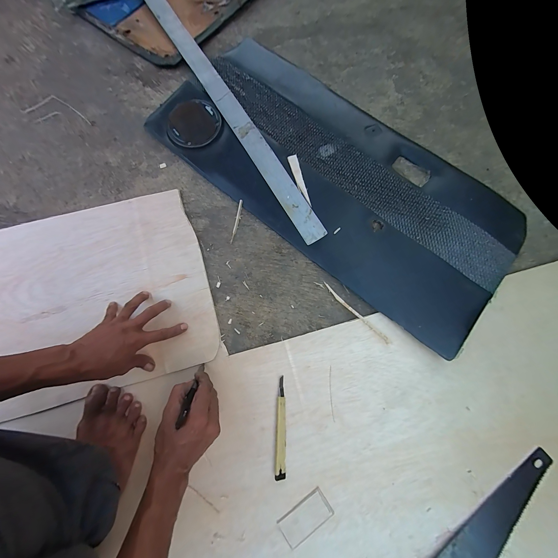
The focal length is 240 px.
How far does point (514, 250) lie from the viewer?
19.37 inches

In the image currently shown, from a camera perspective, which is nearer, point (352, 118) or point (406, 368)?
point (406, 368)

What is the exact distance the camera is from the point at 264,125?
1.826 feet

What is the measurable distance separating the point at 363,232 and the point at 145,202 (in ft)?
1.541

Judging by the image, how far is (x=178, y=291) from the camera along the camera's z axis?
1.575 feet

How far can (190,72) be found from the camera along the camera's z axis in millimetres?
598

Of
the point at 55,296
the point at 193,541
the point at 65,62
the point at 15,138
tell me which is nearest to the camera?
the point at 193,541

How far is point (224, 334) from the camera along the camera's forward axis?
1.553ft

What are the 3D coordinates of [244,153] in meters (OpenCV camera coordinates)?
(-0.076, -0.280, 0.533)

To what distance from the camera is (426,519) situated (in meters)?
0.405

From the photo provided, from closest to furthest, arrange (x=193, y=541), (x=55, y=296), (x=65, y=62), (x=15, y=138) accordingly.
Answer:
(x=193, y=541), (x=55, y=296), (x=15, y=138), (x=65, y=62)

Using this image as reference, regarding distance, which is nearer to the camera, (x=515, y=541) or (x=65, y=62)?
(x=515, y=541)

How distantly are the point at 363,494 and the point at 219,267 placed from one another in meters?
0.486

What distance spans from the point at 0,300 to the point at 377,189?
30.87 inches

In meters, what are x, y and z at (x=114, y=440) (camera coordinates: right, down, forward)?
(-0.274, 0.268, 0.398)

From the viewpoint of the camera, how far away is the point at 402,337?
0.467 metres

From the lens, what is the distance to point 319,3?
0.662 metres

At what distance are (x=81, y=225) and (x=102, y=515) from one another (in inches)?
19.63

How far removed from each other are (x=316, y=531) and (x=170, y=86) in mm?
983

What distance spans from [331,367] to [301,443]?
142 mm

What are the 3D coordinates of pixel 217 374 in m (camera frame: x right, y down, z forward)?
(-0.115, 0.179, 0.451)

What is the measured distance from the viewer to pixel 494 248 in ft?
1.595

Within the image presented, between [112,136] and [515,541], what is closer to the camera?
[515,541]
